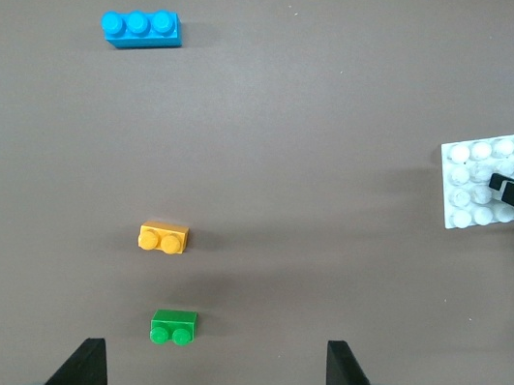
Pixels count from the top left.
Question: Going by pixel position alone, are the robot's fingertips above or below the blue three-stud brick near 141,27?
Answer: Below.

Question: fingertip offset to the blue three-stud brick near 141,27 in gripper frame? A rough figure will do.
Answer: Left: 12 cm, then up: 26 cm, then forward: 33 cm.

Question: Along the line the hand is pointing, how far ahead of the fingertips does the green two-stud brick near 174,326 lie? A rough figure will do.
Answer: 37 cm.

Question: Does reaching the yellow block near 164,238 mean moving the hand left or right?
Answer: Left.

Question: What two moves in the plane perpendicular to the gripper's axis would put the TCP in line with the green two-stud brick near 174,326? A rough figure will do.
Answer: Left: 9 cm, then down: 14 cm.

